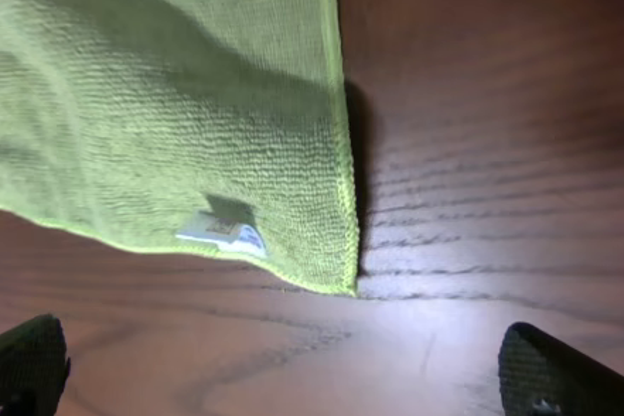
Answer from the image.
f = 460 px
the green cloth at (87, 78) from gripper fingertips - 4.8 in
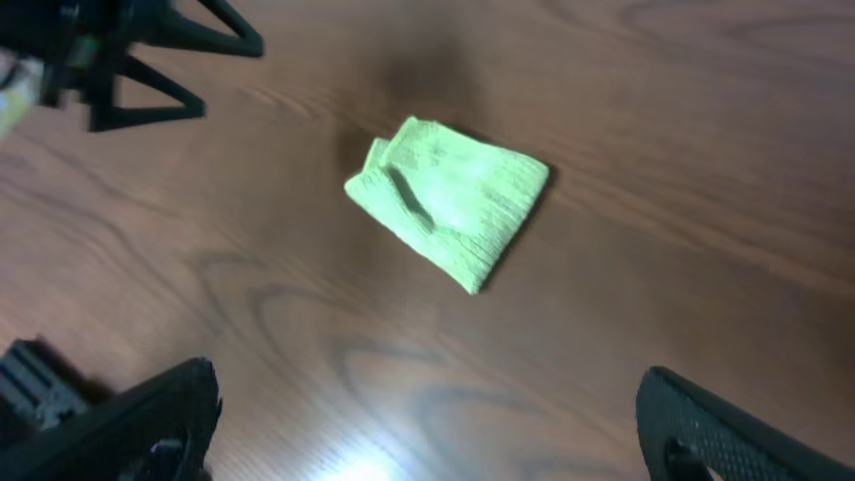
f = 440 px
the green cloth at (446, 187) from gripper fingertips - 12.3 in
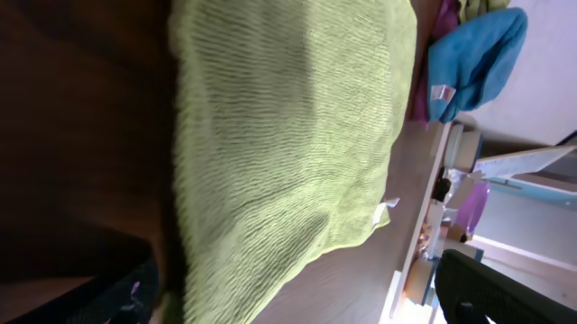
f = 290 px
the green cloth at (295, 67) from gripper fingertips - 3.4 in
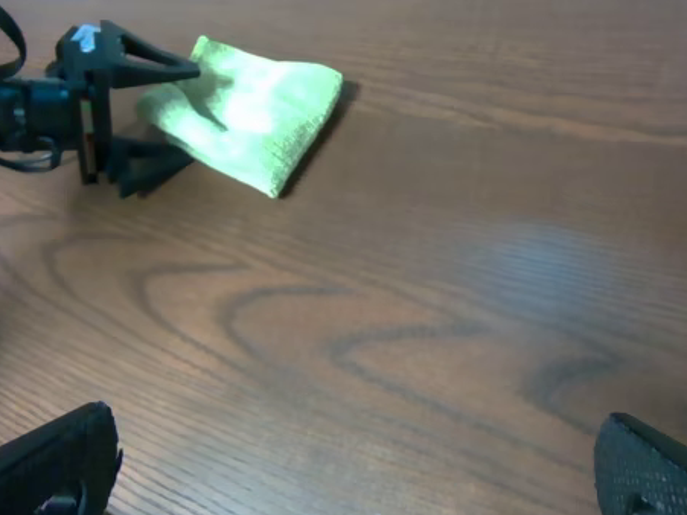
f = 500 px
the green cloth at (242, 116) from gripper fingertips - 15.1 in
